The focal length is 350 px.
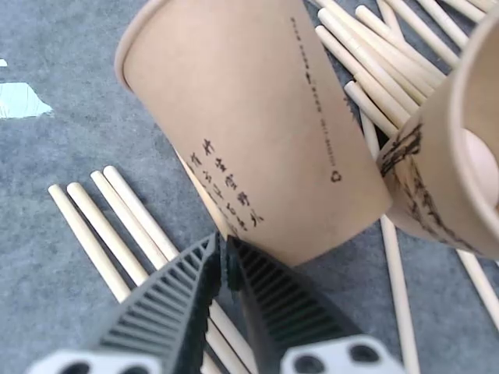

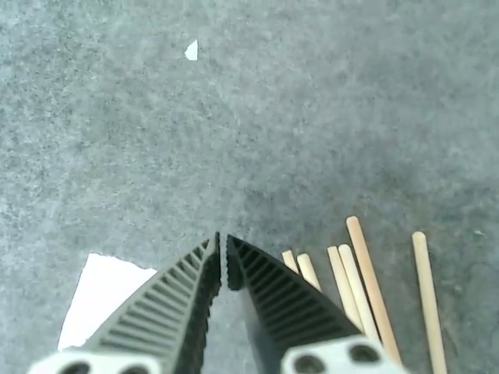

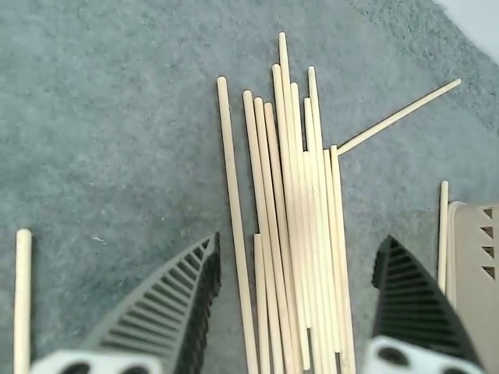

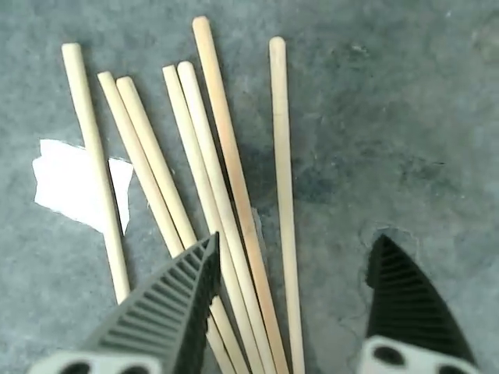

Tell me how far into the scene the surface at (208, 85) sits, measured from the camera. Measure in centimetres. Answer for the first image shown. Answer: 10.2cm
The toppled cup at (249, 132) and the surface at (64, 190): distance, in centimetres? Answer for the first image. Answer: 9.5cm
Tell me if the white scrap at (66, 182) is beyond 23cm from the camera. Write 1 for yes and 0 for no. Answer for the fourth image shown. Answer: 0
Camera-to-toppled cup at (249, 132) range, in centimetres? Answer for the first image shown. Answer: 10.4cm
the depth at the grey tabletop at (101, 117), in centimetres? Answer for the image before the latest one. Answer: 18.0cm
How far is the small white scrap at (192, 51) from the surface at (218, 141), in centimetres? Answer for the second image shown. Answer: 4.7cm
